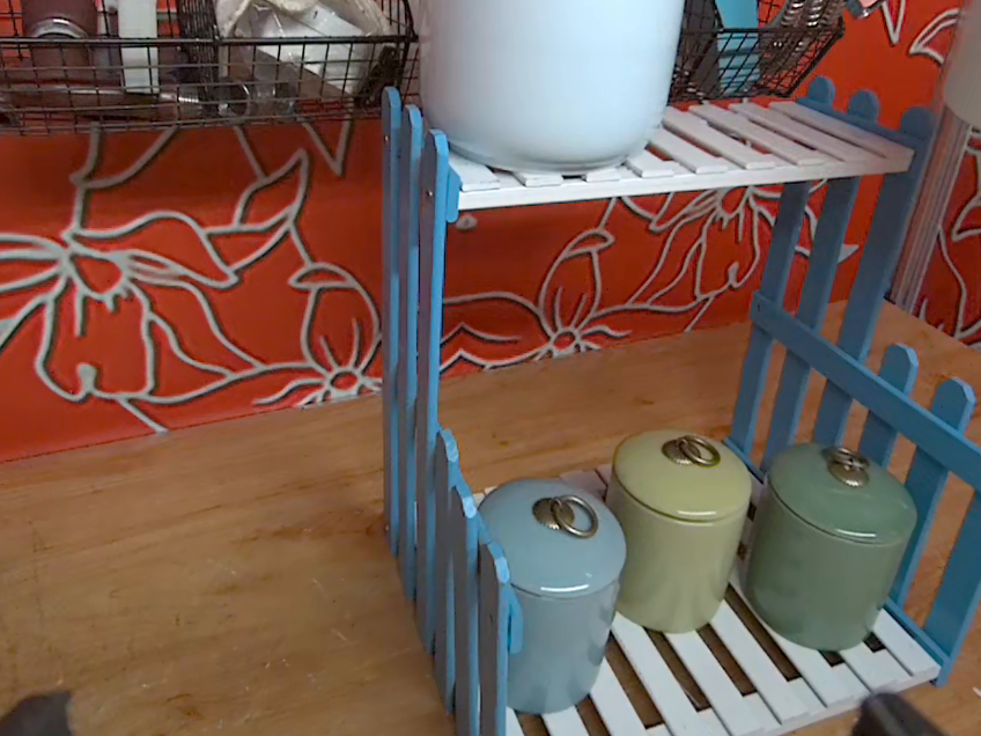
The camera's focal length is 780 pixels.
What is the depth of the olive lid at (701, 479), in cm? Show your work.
Real size ~ 7.8 cm
Endpoints: (613, 457), (751, 492)
Apparent size = sqrt((751 - 613)**2 + (492 - 457)**2) = 142 px
Distance = focal length * real size / apparent size = 780 * 7.8 / 142 = 42.8 cm
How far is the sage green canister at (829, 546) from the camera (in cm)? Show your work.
Real size ~ 11.2 cm
Endpoints: (806, 647), (852, 451)
Apparent size = sqrt((852 - 806)**2 + (647 - 451)**2) = 201 px
Distance = focal length * real size / apparent size = 780 * 11.2 / 201 = 43.5 cm
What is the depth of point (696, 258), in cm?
84.1
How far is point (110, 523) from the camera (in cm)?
53.8
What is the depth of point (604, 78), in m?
0.336
